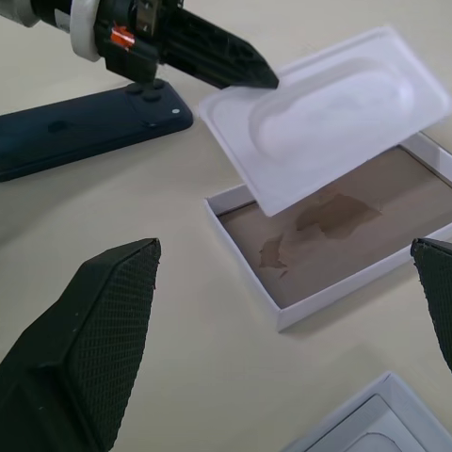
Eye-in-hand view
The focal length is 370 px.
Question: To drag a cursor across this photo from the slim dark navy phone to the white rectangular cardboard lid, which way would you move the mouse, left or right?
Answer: Right

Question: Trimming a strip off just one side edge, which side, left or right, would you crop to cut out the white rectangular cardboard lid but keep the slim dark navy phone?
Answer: Right

